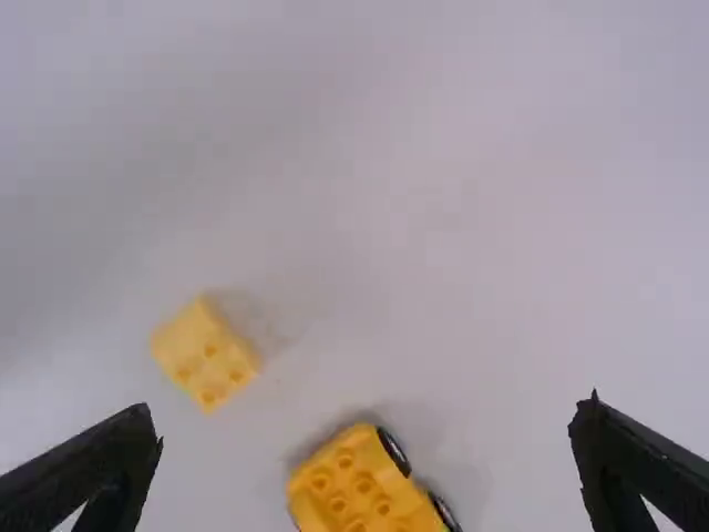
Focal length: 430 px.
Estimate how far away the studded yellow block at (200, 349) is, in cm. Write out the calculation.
Actual span ≈ 4.7 cm
Opposite edges: (172, 317), (237, 390)
Span in pixels = √((237 - 172)² + (390 - 317)²) = 98 px
Depth = focal length · actual span / span in pixels = 430 · 4.7 / 98 = 20.6 cm
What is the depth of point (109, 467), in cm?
7.7
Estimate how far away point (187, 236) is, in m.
0.215
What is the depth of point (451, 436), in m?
0.240
